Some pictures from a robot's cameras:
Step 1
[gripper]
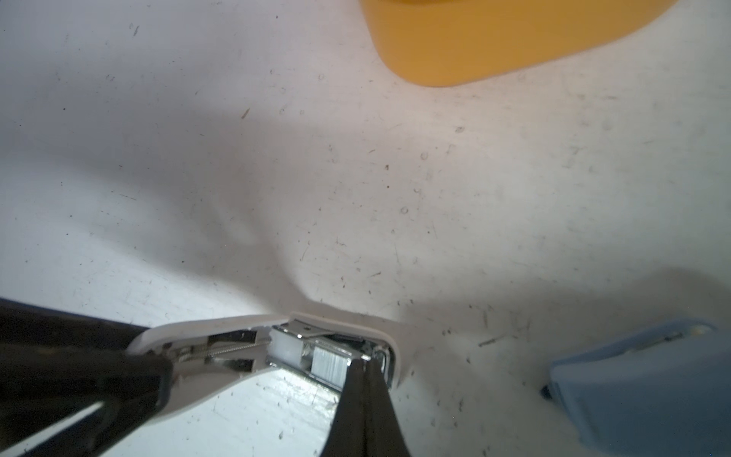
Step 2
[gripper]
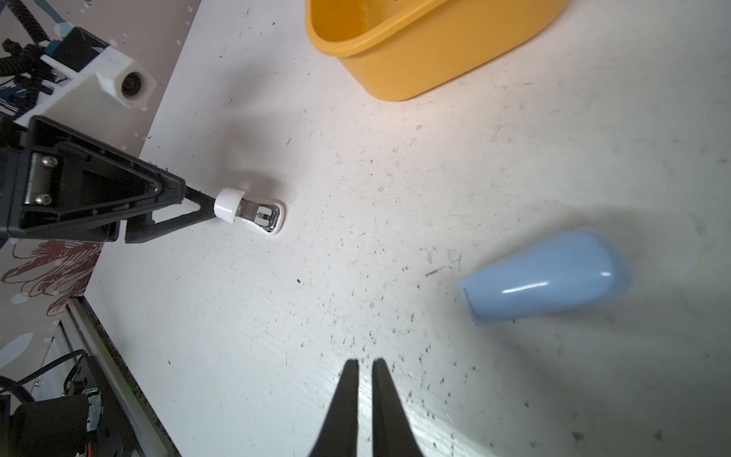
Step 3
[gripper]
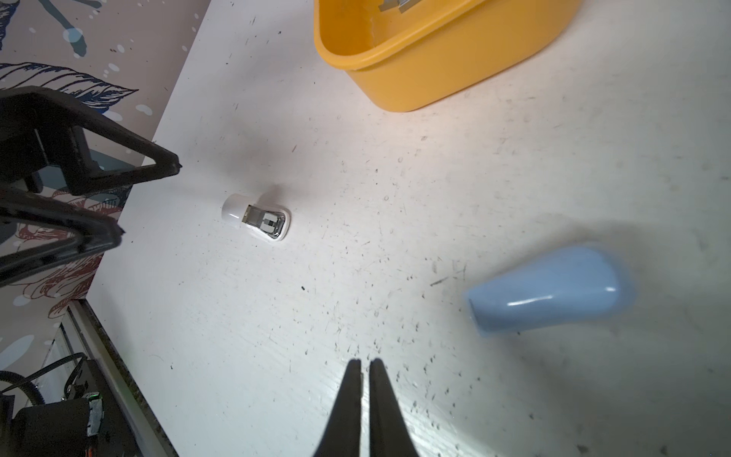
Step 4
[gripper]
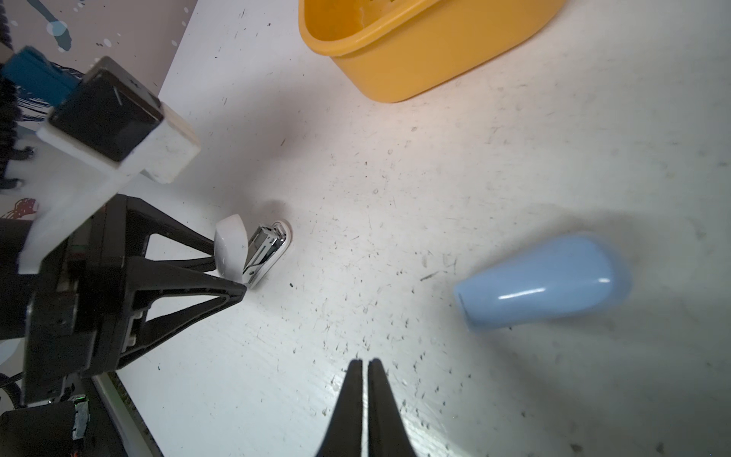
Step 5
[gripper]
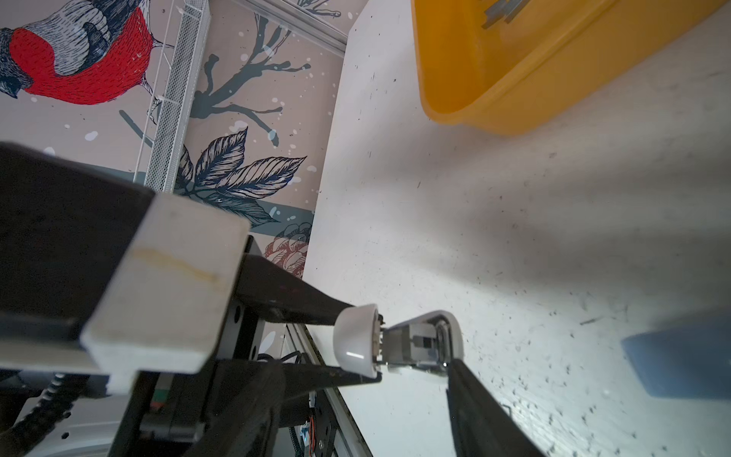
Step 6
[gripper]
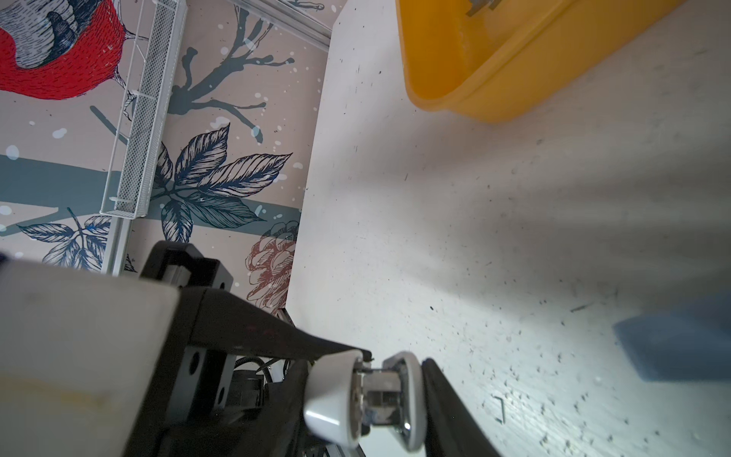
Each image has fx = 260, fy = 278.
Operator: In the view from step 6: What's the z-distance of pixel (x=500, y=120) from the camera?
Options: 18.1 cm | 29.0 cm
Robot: 18.1 cm
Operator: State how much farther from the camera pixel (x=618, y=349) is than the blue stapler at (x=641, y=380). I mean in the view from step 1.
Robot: 2.3 cm
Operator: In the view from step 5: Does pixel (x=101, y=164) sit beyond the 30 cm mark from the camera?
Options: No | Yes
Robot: Yes
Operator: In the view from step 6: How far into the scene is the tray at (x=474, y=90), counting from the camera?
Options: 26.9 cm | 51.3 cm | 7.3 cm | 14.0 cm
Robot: 14.0 cm
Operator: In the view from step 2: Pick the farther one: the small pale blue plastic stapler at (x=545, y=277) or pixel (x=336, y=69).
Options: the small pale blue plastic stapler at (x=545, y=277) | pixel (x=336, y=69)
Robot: pixel (x=336, y=69)
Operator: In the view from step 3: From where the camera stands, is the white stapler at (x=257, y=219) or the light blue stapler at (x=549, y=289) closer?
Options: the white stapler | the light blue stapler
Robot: the light blue stapler
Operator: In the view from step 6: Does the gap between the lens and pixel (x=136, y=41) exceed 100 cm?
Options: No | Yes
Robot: No
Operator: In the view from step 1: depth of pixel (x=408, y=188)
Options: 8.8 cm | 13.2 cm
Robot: 13.2 cm
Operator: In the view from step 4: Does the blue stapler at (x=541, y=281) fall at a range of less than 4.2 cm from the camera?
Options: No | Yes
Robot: No
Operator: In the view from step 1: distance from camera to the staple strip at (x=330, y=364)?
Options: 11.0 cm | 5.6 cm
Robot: 11.0 cm
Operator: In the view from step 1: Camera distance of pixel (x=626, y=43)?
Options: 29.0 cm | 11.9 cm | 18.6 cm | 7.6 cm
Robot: 11.9 cm
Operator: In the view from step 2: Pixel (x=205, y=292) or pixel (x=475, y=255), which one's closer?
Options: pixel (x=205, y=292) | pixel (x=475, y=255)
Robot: pixel (x=475, y=255)
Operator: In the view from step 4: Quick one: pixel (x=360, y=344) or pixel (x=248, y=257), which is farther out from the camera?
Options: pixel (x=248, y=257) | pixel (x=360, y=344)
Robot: pixel (x=248, y=257)
